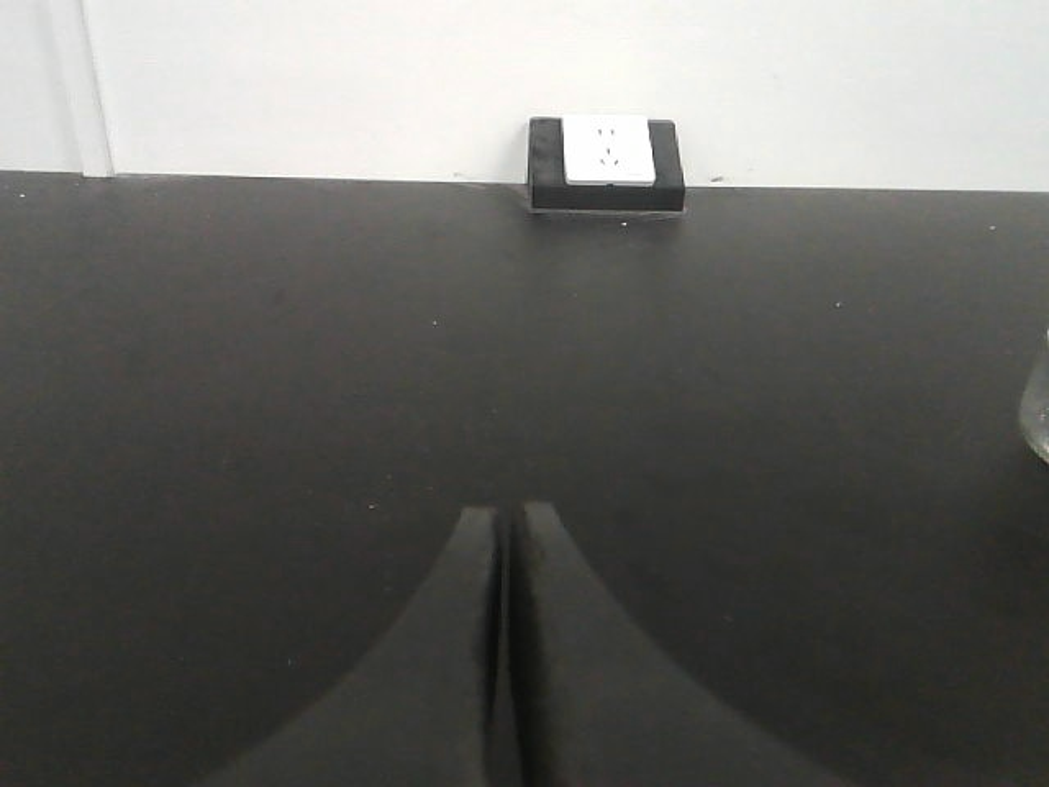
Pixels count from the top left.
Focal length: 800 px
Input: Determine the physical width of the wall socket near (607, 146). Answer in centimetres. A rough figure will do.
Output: 8
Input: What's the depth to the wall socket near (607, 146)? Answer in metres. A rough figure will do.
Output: 0.78
